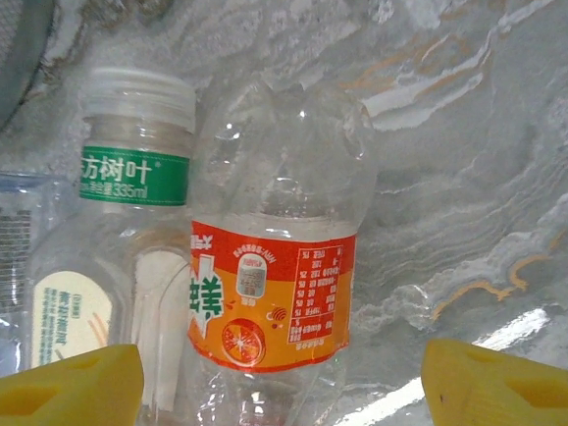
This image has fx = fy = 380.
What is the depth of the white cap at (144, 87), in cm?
13.5
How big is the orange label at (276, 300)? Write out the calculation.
Real size ≈ 5.4 cm
Opposite edges: (189, 294), (350, 306)
Size in pixels = sqrt((350 - 189)^2 + (306 - 294)^2) = 161 px
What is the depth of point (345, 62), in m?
0.158
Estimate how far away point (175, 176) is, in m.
0.141
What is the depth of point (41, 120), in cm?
19.6
